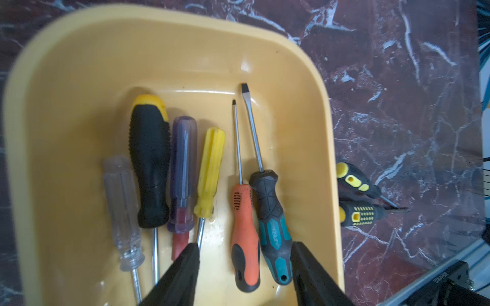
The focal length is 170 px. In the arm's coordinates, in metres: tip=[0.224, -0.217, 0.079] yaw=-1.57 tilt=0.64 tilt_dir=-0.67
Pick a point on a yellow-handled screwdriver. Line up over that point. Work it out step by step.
Yellow-handled screwdriver: pixel (215, 134)
Where the gripper would land: (214, 213)
Error right in the picture ~ -0.004 m
Error up in the picture ~ 0.065 m
Picture right, in the arm's axes = (cos(yaw), sin(yaw)) = (cos(-1.57), sin(-1.57)) = (0.001, -1.000)
Picture up, in the arm's axes = (-sin(yaw), cos(yaw)) = (1.000, 0.001)
Move = error right * picture right + error up * picture up = -0.004 * (0.001, -1.000) + 0.065 * (1.000, 0.001) = (0.065, 0.004) m
Target = tip + move = (0.224, -0.217) + (0.065, 0.004) = (0.289, -0.213) m
Length of the move = sqrt(0.065**2 + 0.004**2) = 0.065 m
Lined up before moving (within 0.02 m)? 0.065 >= 0.02, so no
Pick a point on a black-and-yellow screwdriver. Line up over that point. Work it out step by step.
Black-and-yellow screwdriver: pixel (351, 176)
Where the gripper would land: (214, 213)
Error right in the picture ~ 0.152 m
Error up in the picture ~ 0.027 m
Picture right, in the arm's axes = (cos(yaw), sin(yaw)) = (cos(-1.57), sin(-1.57)) = (0.001, -1.000)
Picture up, in the arm's axes = (-sin(yaw), cos(yaw)) = (1.000, 0.001)
Move = error right * picture right + error up * picture up = 0.152 * (0.001, -1.000) + 0.027 * (1.000, 0.001) = (0.027, -0.152) m
Target = tip + move = (0.224, -0.217) + (0.027, -0.152) = (0.251, -0.369) m
Length of the move = sqrt(0.027**2 + (-0.152)**2) = 0.154 m
Lined up before moving (within 0.02 m)? 0.154 >= 0.02, so no
